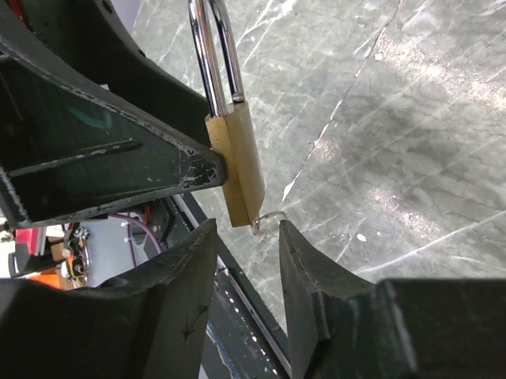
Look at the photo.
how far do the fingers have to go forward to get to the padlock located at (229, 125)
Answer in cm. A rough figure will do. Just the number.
2

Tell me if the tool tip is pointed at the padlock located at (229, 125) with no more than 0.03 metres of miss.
Nope.

